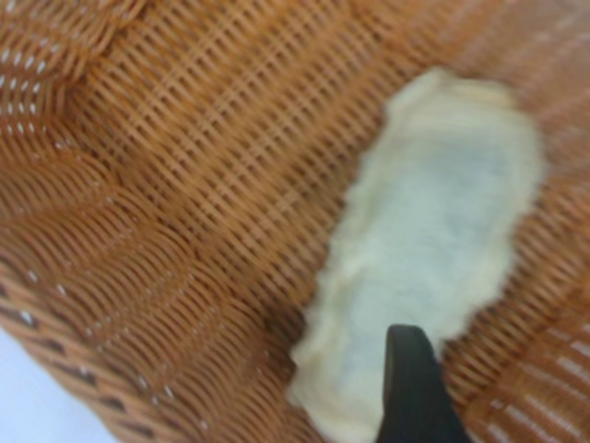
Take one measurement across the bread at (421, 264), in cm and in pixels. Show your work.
True size ≈ 6.4 cm
Opposite edges: (333, 233), (502, 293)
Size in pixels = √((502 − 333)² + (293 − 233)²) = 179 px
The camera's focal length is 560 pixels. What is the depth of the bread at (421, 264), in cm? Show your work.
Distance from the camera = focal length × true size ÷ size in pixels = 560 × 6.4 ÷ 179 = 20.0 cm
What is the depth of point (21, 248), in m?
0.184
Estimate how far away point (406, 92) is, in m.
0.206
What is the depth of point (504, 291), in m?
0.247
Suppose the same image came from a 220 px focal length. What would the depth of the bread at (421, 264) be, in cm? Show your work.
Distance from the camera = focal length × true size ÷ size in pixels = 220 × 6.4 ÷ 179 = 7.9 cm
